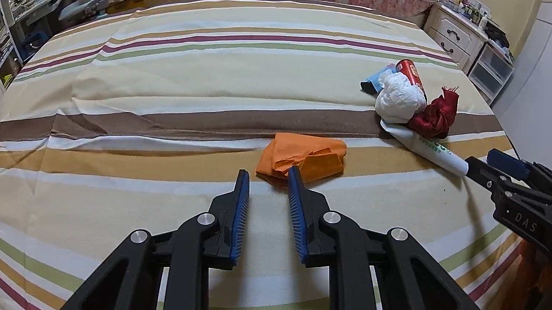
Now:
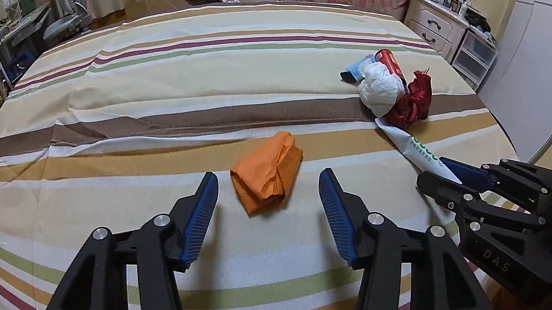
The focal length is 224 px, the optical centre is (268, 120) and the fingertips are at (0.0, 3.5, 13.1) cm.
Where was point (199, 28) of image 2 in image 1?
[214, 22]
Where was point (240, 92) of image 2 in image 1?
[252, 95]
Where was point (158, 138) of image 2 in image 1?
[159, 140]
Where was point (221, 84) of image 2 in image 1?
[232, 85]
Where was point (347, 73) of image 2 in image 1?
[367, 84]
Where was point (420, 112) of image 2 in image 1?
[445, 126]
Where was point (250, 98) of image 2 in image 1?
[262, 103]
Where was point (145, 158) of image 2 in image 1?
[144, 160]
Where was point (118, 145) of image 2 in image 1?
[117, 143]
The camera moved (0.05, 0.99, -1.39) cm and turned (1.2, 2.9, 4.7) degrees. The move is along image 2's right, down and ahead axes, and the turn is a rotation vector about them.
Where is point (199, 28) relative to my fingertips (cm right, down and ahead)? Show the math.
Match in image 1: (214, 22)
Lens distortion: too large to triangulate
Depth by eye: about 27.9 cm
Right of the camera: about -9.4 cm
Down from the camera: about -12.7 cm
Offset = (right, down, depth) - fingertips = (-9.4, -12.7, 27.9) - (0.0, 3.5, 13.1) = (-9.4, -16.2, 14.8) cm
Between the fingers? no
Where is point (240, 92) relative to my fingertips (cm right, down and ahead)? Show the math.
Match in image 1: (252, 95)
Lens distortion: small
Corrected for the turn = (252, 95) rotated by (-1.2, -2.9, -4.7) degrees = (239, 101)
Shift in y = 101 - 92 = 9 px, too small to triangulate
Depth by eye: about 19.4 cm
Right of the camera = (x - centre x) * depth / focal length = (240 - 268) * 19.4 / 224 = -2.4 cm
Down from the camera = (y - centre y) * depth / focal length = (92 - 120) * 19.4 / 224 = -2.4 cm
Offset = (right, down, depth) - fingertips = (-2.4, -2.4, 19.4) - (0.0, 3.5, 13.1) = (-2.4, -5.9, 6.3) cm
Between the fingers? no
